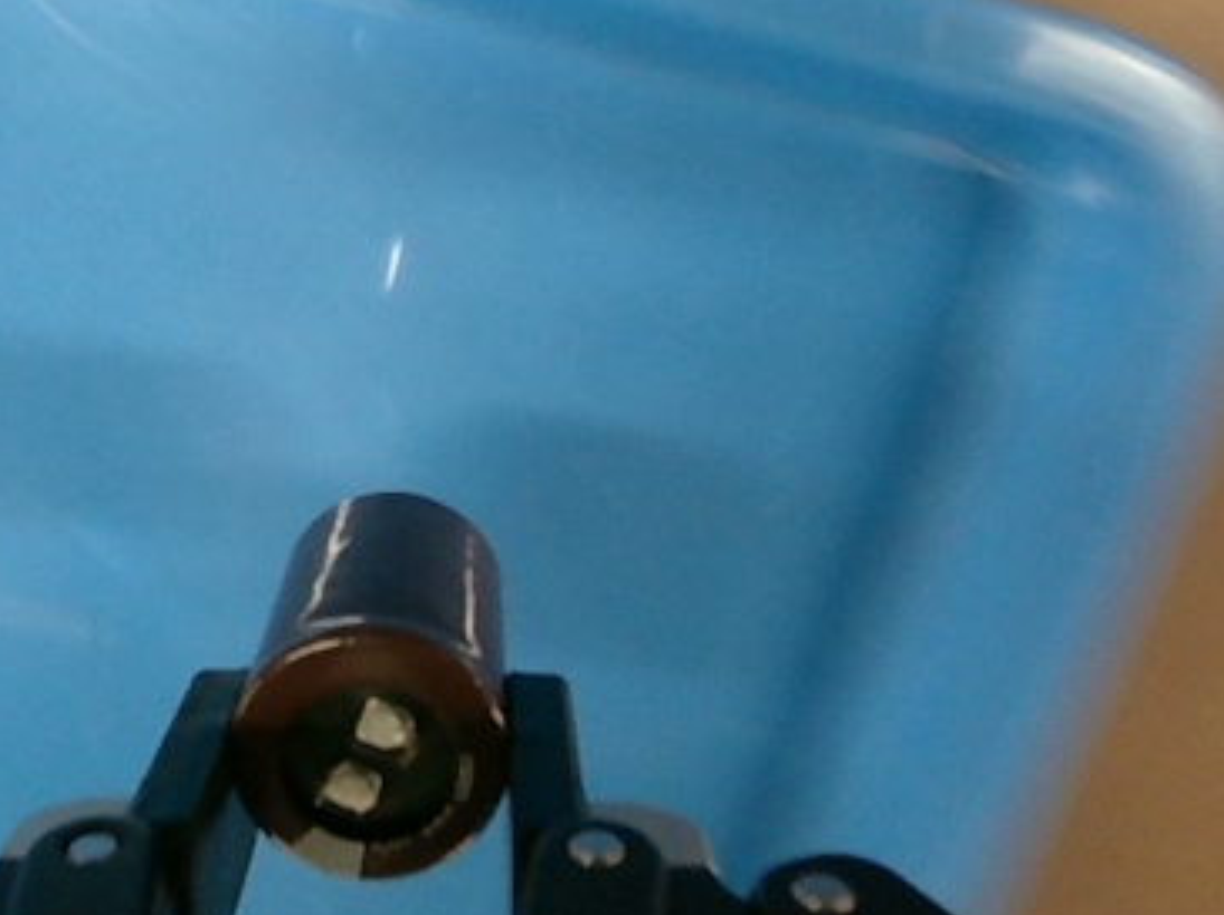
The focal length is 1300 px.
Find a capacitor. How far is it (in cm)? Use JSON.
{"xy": [370, 688], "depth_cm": 14.2}
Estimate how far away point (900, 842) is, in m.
0.25
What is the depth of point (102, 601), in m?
0.24
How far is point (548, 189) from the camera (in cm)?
22.3
